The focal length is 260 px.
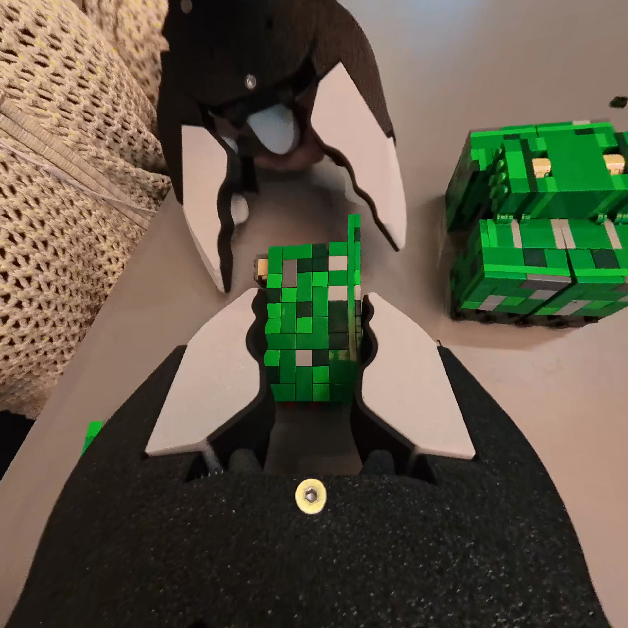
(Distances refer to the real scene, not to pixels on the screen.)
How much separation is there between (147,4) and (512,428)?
1.173ft

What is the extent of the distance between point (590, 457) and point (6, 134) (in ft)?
1.15

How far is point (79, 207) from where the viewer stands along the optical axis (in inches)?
7.23

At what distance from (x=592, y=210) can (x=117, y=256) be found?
0.975ft

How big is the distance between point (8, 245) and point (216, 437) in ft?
0.61

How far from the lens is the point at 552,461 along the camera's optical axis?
0.410 ft

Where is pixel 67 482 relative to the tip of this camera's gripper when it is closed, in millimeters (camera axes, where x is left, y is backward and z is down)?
(51, 89, 45)

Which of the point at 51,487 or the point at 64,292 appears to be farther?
the point at 64,292

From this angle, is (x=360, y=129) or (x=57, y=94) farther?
(x=57, y=94)

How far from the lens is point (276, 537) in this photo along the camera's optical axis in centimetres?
4.4

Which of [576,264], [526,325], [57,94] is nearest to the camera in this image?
[576,264]

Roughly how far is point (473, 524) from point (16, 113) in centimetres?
27.1

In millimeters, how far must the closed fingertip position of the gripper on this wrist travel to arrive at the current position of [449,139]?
186

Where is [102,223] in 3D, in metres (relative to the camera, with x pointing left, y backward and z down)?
(0.160, -0.199, -0.069)

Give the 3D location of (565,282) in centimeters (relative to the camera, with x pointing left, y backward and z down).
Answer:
(-10.4, -10.9, -1.3)

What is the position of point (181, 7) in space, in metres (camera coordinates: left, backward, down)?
(0.062, -0.123, -0.143)

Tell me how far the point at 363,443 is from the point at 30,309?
0.21 meters

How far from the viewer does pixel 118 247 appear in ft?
0.70

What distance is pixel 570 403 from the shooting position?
0.13 meters

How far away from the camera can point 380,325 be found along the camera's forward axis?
101mm

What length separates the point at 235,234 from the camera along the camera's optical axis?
21.4 cm

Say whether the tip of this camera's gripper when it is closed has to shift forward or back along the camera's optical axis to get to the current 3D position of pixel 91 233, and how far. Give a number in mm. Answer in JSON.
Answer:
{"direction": "forward", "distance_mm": 49}

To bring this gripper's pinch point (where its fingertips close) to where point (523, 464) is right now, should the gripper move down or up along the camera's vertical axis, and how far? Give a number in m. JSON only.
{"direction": "down", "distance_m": 0.043}

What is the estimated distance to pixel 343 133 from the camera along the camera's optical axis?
0.431 ft

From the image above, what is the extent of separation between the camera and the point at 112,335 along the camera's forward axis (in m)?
0.19

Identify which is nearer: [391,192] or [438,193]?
[391,192]

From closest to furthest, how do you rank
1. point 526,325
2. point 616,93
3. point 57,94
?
point 526,325 < point 57,94 < point 616,93
